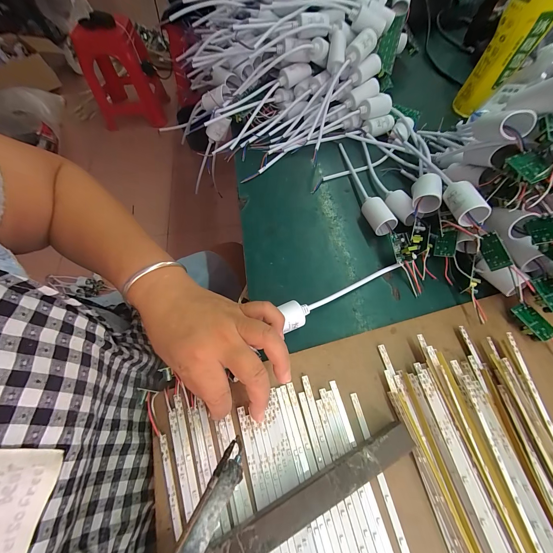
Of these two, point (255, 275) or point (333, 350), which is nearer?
point (333, 350)

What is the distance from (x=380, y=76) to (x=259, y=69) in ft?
0.66

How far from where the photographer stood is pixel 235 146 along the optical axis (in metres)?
0.41

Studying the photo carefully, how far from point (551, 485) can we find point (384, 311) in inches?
6.86

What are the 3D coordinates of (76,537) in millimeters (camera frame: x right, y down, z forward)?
(-139, 182, 175)

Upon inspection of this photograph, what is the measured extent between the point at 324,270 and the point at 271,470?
0.664 feet

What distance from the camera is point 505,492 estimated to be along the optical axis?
18.9 cm

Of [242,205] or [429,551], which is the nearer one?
[429,551]

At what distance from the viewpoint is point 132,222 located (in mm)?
262

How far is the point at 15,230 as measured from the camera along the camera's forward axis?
210 millimetres

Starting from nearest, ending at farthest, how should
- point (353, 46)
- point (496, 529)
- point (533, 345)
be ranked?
1. point (496, 529)
2. point (533, 345)
3. point (353, 46)

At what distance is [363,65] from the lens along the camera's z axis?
379mm

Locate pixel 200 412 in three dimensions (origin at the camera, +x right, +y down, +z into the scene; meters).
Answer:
(-0.069, 0.123, 0.227)

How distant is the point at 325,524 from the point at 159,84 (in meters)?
2.44

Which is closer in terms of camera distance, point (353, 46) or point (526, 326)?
point (526, 326)

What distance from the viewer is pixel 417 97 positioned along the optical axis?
53.6 centimetres

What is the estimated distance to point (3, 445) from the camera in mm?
137

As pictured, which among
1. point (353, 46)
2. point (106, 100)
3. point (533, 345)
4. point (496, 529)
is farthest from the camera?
point (106, 100)

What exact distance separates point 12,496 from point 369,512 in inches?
9.04

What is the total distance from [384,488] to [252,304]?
182 mm

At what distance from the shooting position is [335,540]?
18.8 cm

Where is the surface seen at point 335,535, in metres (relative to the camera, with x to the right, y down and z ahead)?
(0.044, 0.195, 0.189)

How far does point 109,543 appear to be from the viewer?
0.19m
